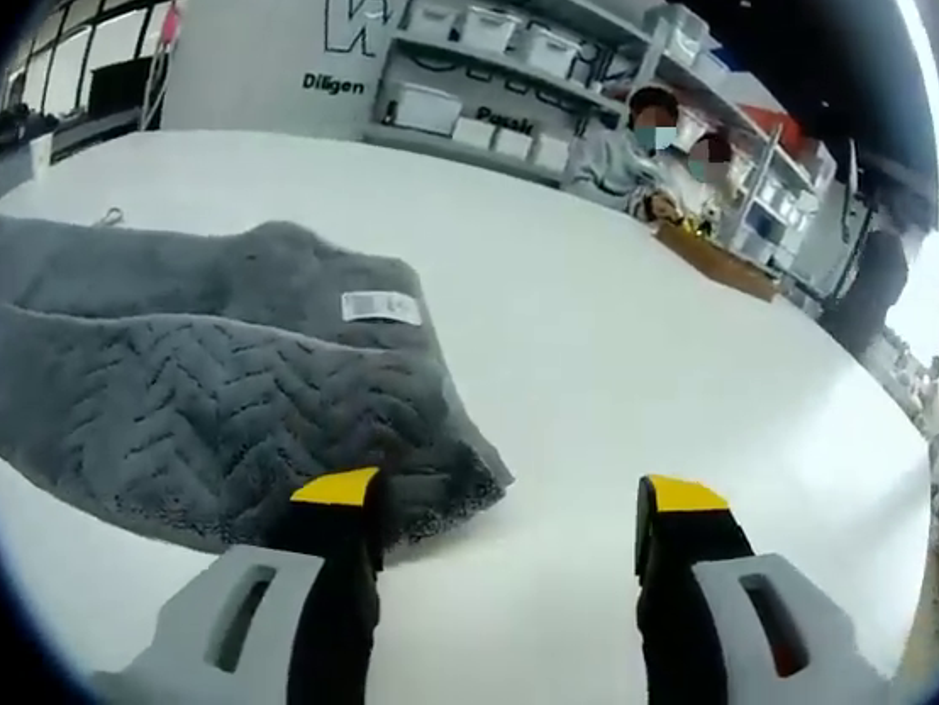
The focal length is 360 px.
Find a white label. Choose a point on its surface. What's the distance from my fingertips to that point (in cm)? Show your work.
Where the fingertips would meet: at (529, 461), depth ≈ 12.8 cm
White label: at (382, 305), depth ≈ 21.9 cm
Ahead = object depth - fingertip depth = 21.9 - 12.8 = 9.1 cm
Right of the fingertips ≈ -8.5 cm
Down from the fingertips ≈ -6.1 cm
Distance = √(ahead² + right² + down²) = √(9.1² + (-8.5)² + (-6.1)²) = 13.9 cm
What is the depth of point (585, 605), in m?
0.103
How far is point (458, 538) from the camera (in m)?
0.119
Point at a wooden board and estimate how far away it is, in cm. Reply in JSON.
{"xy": [709, 249], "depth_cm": 74.3}
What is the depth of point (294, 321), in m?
0.179
